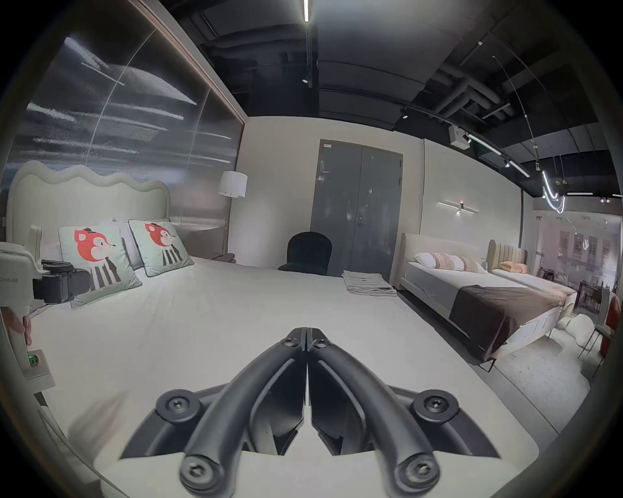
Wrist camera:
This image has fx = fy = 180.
please estimate depth for the spot at pixel (372, 113)
Give it in meters. Just the number. -> 2.27
Next: the spot at pixel (433, 359) or the spot at pixel (304, 194), which is closer to the camera? -> spot at pixel (433, 359)
Can you tell how far the spot at pixel (322, 233) is from the camera in meters? Just the number. -> 2.86
